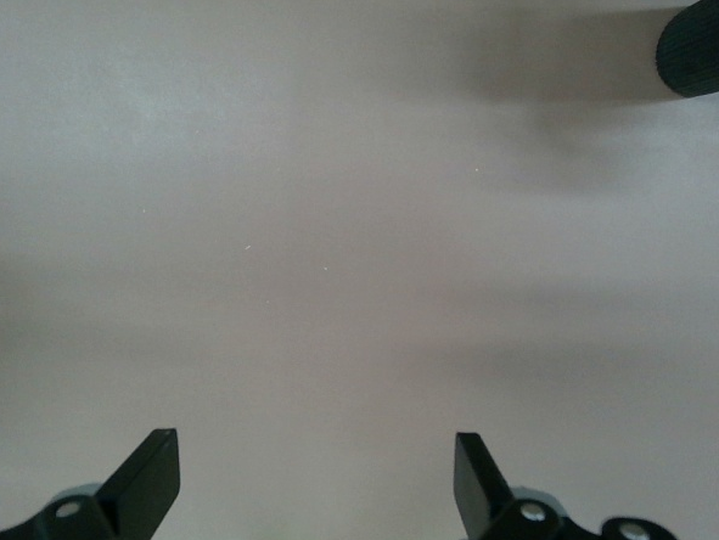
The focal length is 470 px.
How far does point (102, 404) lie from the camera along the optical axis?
1.977 ft

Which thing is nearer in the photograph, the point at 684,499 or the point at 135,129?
the point at 135,129

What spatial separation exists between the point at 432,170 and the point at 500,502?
47.2 cm

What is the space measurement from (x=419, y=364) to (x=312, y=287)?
0.17 m

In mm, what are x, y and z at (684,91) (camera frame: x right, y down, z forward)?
(358, -197, 521)

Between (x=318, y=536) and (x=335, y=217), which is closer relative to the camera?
(x=335, y=217)

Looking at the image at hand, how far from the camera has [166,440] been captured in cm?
13.9

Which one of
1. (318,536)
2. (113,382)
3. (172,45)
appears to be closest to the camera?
(172,45)

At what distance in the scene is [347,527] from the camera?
0.64 meters

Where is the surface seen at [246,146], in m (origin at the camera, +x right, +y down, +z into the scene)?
(-0.131, -0.143, 0.543)

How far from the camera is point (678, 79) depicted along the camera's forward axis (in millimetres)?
506

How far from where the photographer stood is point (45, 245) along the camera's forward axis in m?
0.56

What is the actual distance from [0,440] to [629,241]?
845mm

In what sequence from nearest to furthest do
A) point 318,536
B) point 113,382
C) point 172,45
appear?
1. point 172,45
2. point 113,382
3. point 318,536

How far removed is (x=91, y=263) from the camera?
568 millimetres

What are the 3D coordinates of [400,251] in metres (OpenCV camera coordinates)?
(0.050, -0.022, 0.567)

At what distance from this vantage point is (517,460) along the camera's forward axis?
62.0 cm

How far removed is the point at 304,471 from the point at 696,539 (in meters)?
0.54

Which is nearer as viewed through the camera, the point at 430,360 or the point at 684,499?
the point at 430,360

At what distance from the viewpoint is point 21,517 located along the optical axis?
63.3 cm

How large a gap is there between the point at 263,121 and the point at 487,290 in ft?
1.09

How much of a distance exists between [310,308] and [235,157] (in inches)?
7.87

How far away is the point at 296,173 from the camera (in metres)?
0.55
